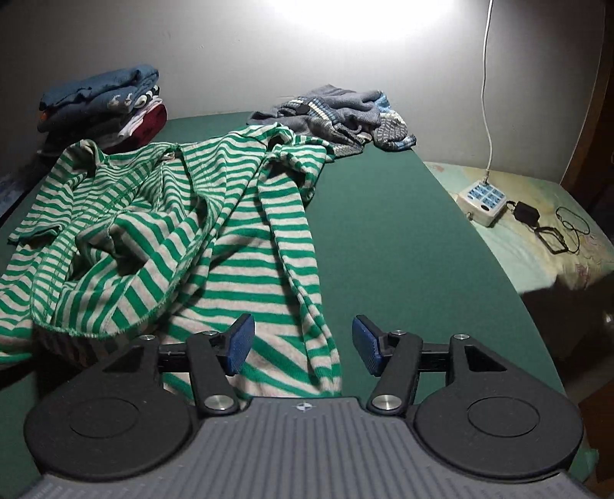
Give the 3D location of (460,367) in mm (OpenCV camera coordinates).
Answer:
(43, 33, 66)

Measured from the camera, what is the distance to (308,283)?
0.24 m

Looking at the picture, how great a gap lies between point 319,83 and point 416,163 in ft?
1.09

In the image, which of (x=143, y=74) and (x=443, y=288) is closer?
(x=443, y=288)

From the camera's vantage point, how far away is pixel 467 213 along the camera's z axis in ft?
1.83

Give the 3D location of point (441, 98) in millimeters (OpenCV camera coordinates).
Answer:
(371, -411, 630)

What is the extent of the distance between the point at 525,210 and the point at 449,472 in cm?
75.8

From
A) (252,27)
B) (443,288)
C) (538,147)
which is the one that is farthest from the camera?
(538,147)

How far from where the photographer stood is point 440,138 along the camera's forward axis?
0.71 meters

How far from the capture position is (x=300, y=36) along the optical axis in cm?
51.6

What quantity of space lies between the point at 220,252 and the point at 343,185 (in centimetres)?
19.8

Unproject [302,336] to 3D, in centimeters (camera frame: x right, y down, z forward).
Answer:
(-0.1, 6.3, 20.3)

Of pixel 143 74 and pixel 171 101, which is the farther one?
pixel 171 101

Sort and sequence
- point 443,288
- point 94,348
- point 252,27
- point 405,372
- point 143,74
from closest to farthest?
point 405,372, point 94,348, point 443,288, point 143,74, point 252,27

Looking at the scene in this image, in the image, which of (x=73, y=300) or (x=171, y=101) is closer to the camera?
(x=73, y=300)

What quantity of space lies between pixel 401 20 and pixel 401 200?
509mm

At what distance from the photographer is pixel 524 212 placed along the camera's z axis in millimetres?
559

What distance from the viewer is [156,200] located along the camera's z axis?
0.30m

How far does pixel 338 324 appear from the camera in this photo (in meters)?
0.22

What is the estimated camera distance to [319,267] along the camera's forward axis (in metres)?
0.27

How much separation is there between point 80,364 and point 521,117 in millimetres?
1136

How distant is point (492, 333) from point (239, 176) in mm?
325

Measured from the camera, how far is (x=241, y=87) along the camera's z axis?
588 millimetres
